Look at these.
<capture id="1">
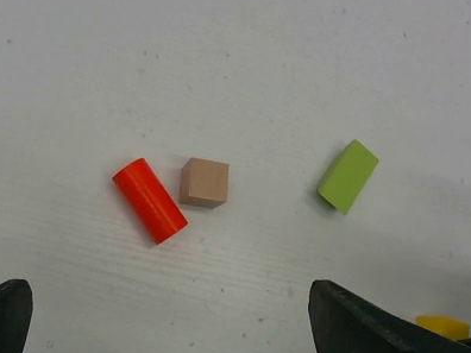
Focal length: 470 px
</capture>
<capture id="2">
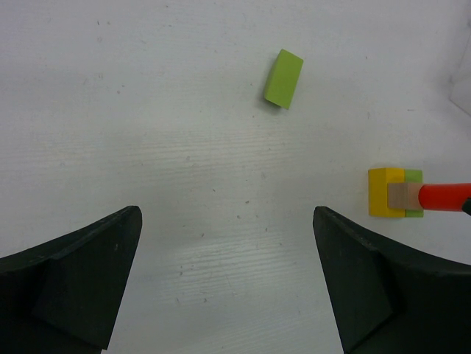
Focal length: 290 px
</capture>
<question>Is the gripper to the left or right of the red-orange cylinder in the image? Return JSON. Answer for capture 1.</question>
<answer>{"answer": "right"}</answer>
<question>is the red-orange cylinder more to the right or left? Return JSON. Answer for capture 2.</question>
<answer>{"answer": "right"}</answer>
